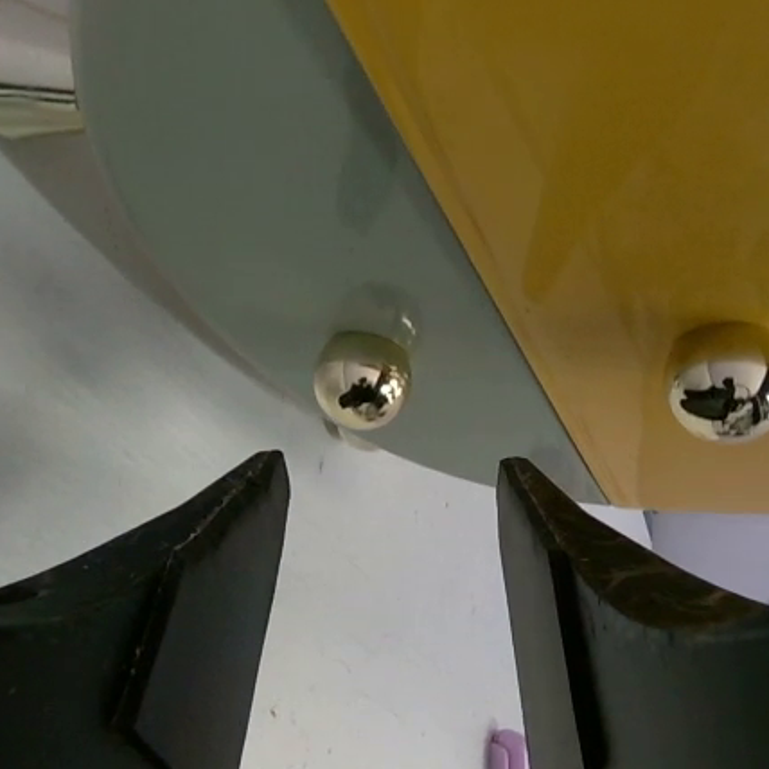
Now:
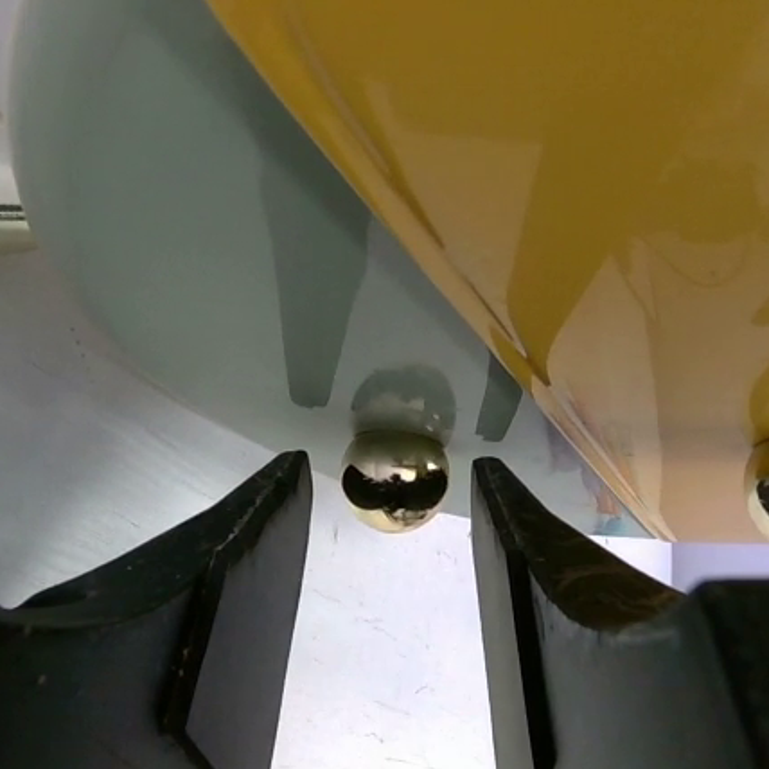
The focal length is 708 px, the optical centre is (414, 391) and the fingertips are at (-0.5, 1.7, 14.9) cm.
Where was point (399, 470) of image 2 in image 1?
[365, 370]
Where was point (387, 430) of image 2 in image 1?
[359, 332]
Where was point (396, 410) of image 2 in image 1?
[371, 315]
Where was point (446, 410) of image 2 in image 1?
[418, 319]
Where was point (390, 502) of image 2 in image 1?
[356, 399]
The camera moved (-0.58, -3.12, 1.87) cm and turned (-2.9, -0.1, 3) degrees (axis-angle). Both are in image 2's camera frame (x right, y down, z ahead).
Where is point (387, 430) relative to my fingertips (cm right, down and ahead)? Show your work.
Match in image 1: (359, 332)
Lens distortion: small
Without the rotation = (359, 332) rotated by (2.9, 0.1, -3) degrees = (356, 299)
Shift in y = 299 - 430 = -131 px
Pixels from centre = 299 - 391 = -92 px
Depth = (focal length * move down - pixels from centre * move ahead) / shift = (708 * (-3.12) - (-92) * 1.87) / (-131) = (-2208.96 - (-172.04)) / (-131) = -2036.92 / (-131) = 15.5 cm
Right of the camera = (x - centre x) * depth / focal length = (387 - 414) * 15.5 / 708 = -0.6 cm
Down from the camera = (y - centre y) * depth / focal length = (430 - 391) * 15.5 / 708 = 0.9 cm
Offset = (right, down, depth) - fingertips = (-0.6, 0.9, 15.5) - (-0.5, 1.7, 14.9) = (-0.1, -0.8, 0.6) cm
If I closed now, would that point be between the fingertips? maybe
